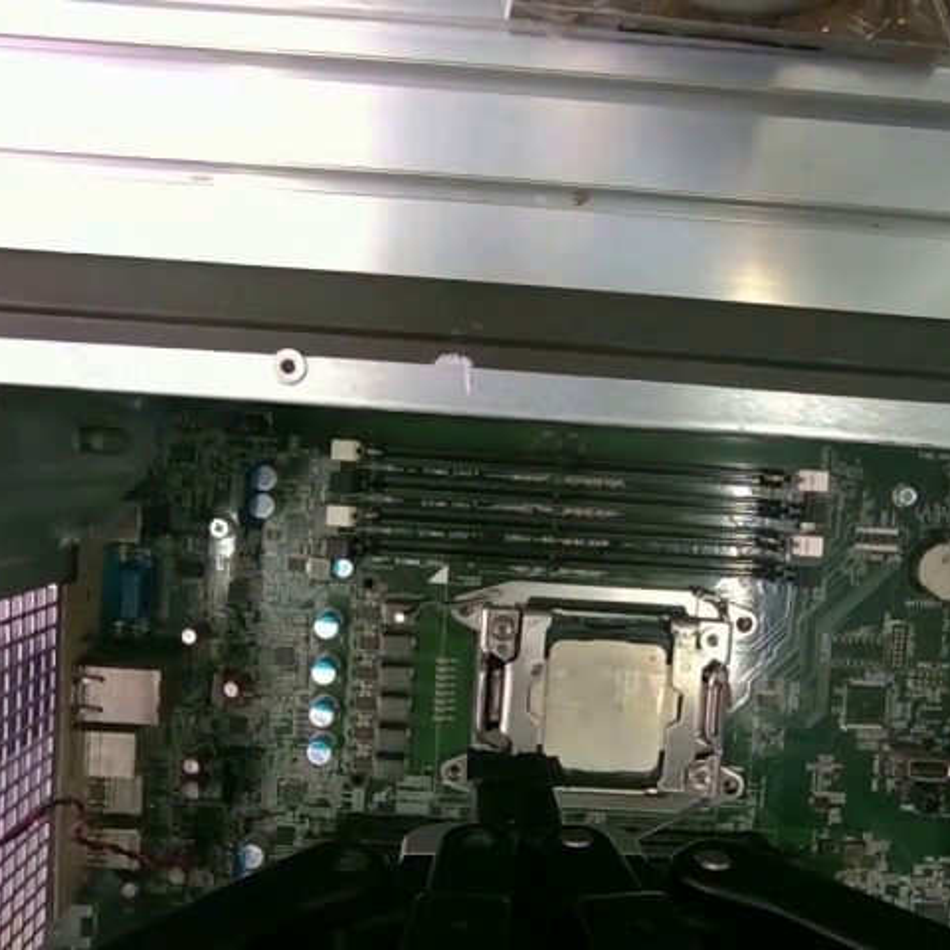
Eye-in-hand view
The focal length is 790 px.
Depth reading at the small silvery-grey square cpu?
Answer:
0.259 meters
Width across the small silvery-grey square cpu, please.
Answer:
0.041 meters
